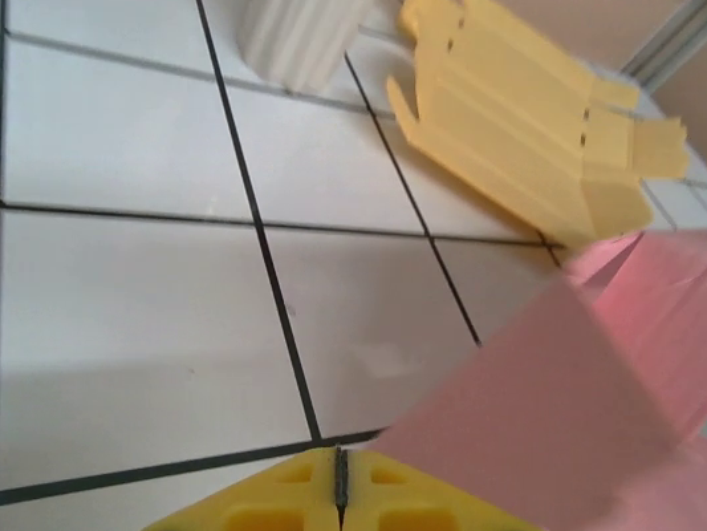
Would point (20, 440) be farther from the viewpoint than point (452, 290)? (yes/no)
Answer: No.
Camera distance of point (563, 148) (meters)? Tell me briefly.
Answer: That's 0.447 metres.
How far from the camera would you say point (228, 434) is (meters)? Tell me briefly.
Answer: Somewhere near 0.171 metres.
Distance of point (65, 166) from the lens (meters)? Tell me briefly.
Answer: Roughly 0.203 metres from the viewpoint.
